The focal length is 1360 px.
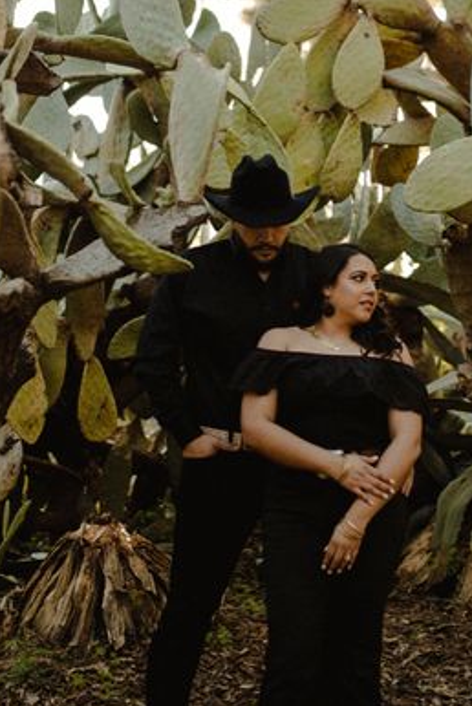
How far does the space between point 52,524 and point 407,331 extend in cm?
147

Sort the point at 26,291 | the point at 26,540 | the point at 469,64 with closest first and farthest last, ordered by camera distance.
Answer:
the point at 26,291
the point at 469,64
the point at 26,540

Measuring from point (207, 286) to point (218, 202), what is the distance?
21cm

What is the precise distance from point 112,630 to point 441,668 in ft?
3.31

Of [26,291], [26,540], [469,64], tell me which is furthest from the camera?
[26,540]

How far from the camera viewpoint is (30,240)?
2.80m

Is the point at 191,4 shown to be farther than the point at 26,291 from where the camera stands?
Yes

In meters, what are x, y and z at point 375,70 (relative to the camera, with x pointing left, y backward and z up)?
(-0.39, -3.69, 0.78)

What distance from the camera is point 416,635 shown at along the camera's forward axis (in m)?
4.40

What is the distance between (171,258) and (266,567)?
0.74 meters

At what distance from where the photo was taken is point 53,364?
411 centimetres

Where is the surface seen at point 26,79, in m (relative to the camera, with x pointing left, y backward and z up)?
(0.50, -3.22, 0.65)

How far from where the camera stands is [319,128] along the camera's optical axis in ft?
12.9

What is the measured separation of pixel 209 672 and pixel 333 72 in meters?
1.80

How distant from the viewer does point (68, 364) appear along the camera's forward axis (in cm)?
483

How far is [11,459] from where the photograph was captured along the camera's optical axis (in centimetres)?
413

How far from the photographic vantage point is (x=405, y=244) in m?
4.26

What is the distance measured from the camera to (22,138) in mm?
2548

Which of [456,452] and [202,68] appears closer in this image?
[202,68]

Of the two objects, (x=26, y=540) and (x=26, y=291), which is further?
(x=26, y=540)

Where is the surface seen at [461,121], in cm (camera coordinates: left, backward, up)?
(-64, -381, 66)

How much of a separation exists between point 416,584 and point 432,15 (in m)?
2.04

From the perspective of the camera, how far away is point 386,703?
3.88 metres
